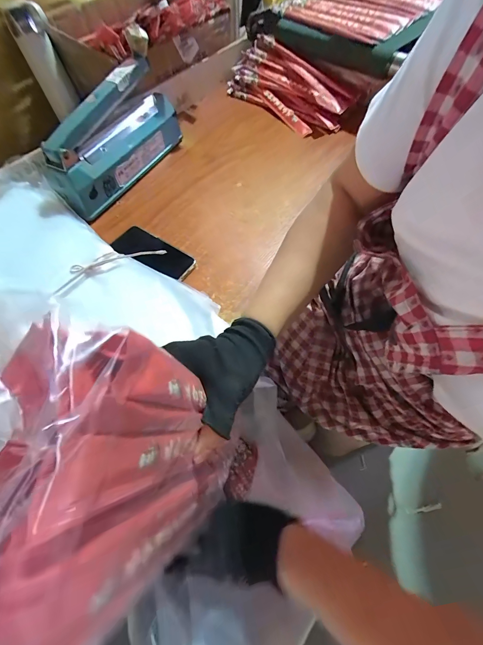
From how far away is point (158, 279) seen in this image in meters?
0.452

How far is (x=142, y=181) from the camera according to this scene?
22.74 inches

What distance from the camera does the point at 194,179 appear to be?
59.6cm

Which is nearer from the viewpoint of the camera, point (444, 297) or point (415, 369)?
point (444, 297)

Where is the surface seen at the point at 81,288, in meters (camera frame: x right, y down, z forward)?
(-0.244, -0.052, 0.436)

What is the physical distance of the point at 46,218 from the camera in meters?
0.489

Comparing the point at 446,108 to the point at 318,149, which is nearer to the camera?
the point at 446,108

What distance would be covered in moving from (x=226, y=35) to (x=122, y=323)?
2.491ft

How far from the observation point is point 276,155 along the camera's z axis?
645 millimetres

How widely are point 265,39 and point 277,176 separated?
0.397m

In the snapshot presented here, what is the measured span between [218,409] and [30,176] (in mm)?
590

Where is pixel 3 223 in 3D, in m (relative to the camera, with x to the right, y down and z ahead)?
(-0.413, -0.171, 0.494)

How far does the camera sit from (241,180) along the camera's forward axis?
1.939 feet

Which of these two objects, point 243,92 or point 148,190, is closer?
point 148,190

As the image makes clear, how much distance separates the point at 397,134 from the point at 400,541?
819 mm

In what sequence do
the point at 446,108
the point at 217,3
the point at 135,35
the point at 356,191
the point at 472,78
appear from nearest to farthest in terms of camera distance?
the point at 472,78 → the point at 446,108 → the point at 356,191 → the point at 135,35 → the point at 217,3

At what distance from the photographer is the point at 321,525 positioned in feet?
1.618

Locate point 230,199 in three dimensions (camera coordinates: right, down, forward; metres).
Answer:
(-0.021, -0.239, 0.565)

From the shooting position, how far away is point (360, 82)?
2.271ft

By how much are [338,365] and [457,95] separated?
310 millimetres

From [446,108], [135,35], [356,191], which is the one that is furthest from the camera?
[135,35]

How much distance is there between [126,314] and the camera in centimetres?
44.7

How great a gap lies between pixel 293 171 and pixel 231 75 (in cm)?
36.2
